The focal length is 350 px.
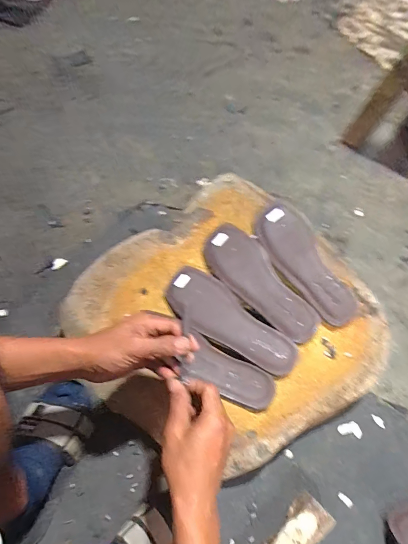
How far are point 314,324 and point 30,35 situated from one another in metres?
1.049

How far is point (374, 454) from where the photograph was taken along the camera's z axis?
20.88 inches

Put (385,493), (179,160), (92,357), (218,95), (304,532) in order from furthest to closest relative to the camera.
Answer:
(218,95) → (179,160) → (385,493) → (304,532) → (92,357)

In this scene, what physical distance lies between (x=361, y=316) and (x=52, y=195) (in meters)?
0.673

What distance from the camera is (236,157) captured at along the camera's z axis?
33.92 inches

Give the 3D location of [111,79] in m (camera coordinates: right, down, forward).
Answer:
(-0.246, -0.513, 1.079)

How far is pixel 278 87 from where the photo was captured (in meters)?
0.971

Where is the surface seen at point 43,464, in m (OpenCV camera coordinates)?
(-0.226, 0.273, 0.481)

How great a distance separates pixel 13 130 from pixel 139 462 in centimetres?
77.4

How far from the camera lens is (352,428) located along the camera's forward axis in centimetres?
55.2

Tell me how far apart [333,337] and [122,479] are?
417mm

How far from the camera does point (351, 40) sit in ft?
3.360

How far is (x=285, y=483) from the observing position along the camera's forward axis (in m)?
0.516

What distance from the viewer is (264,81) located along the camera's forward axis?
983mm

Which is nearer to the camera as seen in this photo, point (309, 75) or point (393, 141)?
point (393, 141)

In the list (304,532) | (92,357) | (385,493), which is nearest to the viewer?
(92,357)

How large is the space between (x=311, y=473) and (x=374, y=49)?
3.492 feet

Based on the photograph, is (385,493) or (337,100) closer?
(385,493)

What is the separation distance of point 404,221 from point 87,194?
2.255 ft

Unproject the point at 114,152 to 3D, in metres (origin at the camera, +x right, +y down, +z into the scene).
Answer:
(-0.201, -0.264, 0.882)

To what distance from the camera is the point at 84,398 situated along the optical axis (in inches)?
21.92

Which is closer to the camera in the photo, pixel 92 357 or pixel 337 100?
pixel 92 357

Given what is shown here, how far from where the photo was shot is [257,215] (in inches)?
25.58
